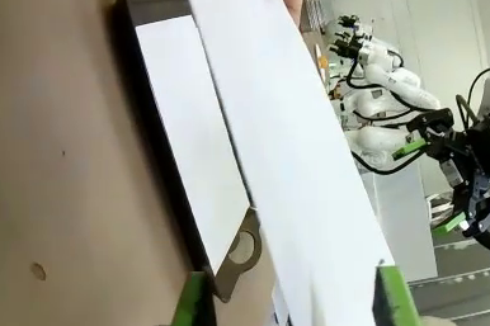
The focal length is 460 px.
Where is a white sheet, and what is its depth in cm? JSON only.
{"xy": [180, 81], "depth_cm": 57.4}
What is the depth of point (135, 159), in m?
0.443
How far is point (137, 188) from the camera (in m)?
0.436
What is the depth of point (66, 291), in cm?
30.5
